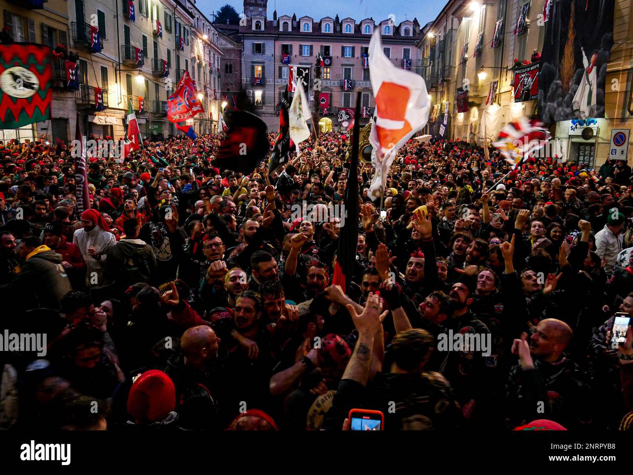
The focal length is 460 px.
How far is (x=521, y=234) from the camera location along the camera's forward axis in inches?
247

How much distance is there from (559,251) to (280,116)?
5326 mm

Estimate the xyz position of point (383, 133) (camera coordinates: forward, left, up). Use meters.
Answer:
(5.03, -0.73, 1.13)

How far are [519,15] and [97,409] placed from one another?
1177 inches

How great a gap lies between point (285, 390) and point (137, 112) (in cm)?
3237

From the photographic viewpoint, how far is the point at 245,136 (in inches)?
299

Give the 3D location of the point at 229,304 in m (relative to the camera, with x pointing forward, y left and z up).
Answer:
(4.17, 0.78, -0.61)

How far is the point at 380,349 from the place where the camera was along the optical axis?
113 inches

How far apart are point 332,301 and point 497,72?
30145 millimetres

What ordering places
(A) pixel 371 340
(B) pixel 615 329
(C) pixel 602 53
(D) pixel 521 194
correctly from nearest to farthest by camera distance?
(A) pixel 371 340 → (B) pixel 615 329 → (D) pixel 521 194 → (C) pixel 602 53

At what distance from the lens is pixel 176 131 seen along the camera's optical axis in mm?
41136

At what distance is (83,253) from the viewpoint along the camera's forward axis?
5564mm

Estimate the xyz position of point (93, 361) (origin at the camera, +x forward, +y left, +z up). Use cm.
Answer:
(302, 146, -81)

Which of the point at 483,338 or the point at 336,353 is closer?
the point at 336,353

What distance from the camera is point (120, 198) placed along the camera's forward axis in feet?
27.8

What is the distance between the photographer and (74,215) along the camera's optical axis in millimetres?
8085

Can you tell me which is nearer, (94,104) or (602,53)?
(602,53)

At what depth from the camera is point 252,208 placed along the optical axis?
669 cm

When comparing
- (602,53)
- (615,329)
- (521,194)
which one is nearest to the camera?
(615,329)

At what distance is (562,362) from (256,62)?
65851 millimetres

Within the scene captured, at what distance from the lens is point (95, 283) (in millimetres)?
5266

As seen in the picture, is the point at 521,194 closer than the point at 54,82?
Yes

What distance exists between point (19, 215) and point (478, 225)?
6.85 m
